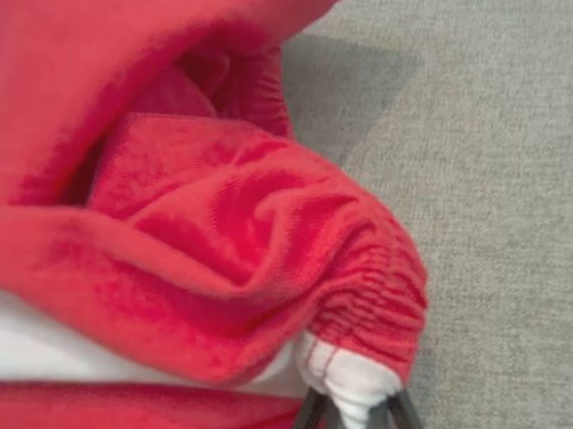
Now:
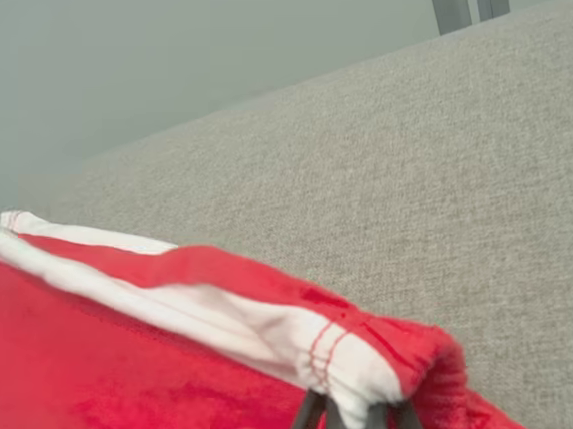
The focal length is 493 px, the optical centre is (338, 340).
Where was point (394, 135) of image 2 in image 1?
out of view
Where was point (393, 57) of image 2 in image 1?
out of view
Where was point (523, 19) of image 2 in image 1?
out of view
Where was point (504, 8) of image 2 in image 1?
out of view
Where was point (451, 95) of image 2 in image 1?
out of view
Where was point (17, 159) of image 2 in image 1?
out of view
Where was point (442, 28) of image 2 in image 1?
out of view
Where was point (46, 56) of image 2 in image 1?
out of view
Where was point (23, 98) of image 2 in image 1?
out of view
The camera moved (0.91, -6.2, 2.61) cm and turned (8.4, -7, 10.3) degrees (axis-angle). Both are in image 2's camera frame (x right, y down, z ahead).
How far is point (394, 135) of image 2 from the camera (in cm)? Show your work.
In image 1: out of view, so can't triangulate
Depth by eye ≈ 20.4 cm
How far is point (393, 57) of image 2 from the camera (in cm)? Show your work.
In image 1: out of view, so can't triangulate
Depth by eye ≈ 27.3 cm
